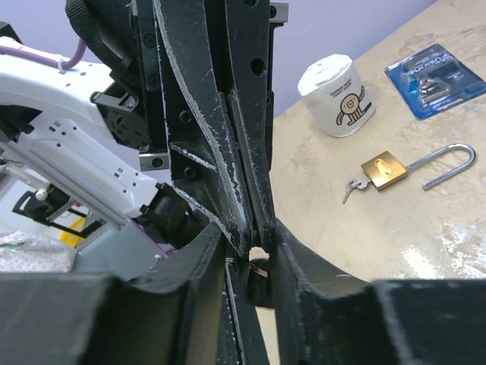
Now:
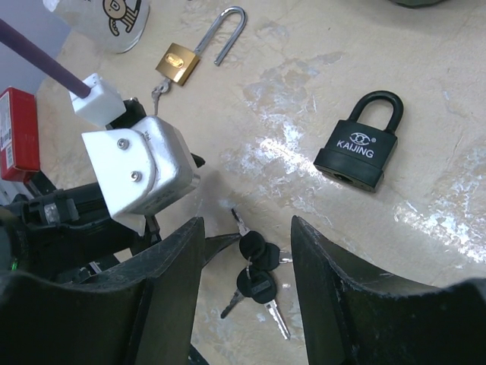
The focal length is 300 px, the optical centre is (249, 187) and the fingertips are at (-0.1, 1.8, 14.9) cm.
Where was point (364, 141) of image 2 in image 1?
out of view
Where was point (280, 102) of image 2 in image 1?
[483, 259]
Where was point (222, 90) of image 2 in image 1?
[420, 215]
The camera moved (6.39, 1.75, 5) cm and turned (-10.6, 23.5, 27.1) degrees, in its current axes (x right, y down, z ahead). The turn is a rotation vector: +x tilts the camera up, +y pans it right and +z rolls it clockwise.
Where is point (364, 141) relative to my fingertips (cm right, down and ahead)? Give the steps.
Match in image 1: out of view, so can't triangulate
Depth ≈ 24.7 cm
Right of the camera = (x - centre x) · depth / focal length = (364 - 249) · 24.7 / 300 = 9.5 cm
Down from the camera = (y - centre y) · depth / focal length = (141 - 187) · 24.7 / 300 = -3.8 cm
From the fingertips = (right, down, depth) - fingertips = (9.5, -3.8, 24.7) - (-0.1, 1.8, 14.9) = (9.6, -5.6, 9.8) cm
Between the fingers? no
